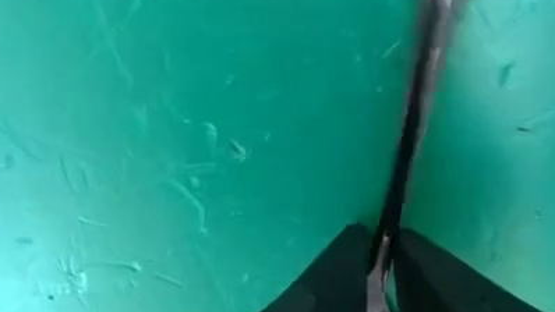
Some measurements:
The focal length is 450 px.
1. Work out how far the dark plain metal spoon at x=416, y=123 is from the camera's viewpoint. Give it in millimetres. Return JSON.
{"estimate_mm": 93}
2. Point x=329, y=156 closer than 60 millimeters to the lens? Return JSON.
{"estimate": false}
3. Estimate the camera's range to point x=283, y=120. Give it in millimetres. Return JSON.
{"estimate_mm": 99}
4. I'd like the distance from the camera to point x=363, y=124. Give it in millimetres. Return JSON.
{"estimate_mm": 95}
